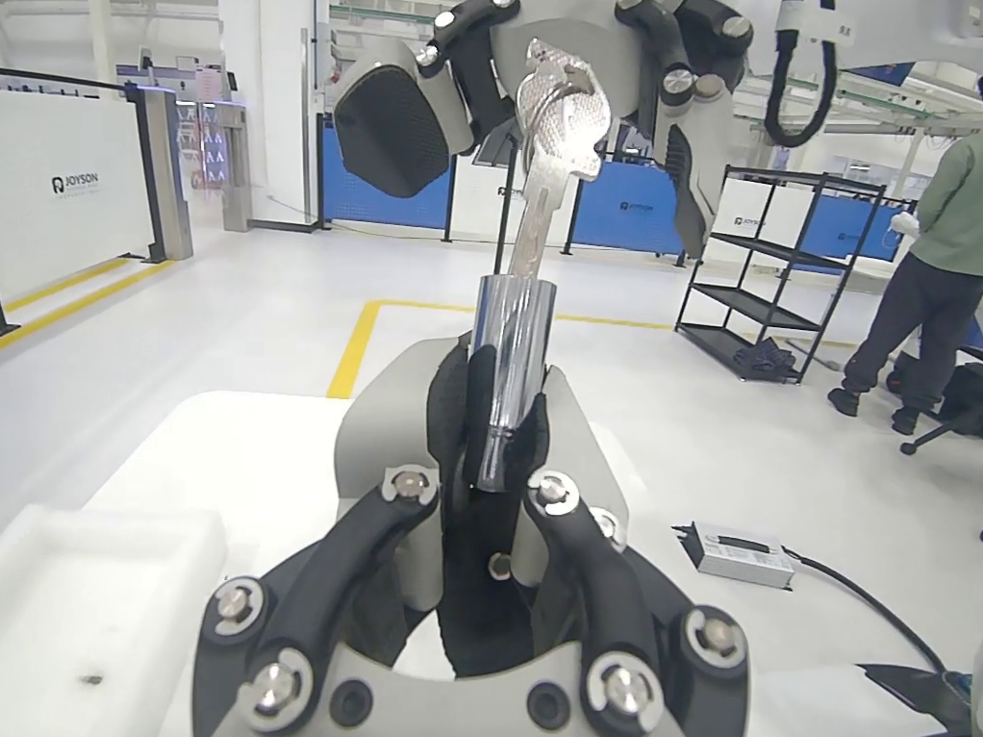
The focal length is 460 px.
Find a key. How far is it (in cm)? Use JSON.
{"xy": [563, 106], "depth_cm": 11.0}
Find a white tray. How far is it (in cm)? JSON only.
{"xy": [12, 730], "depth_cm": 24.7}
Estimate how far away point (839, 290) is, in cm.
248.6
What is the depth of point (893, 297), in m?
2.108
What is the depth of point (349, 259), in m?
4.099
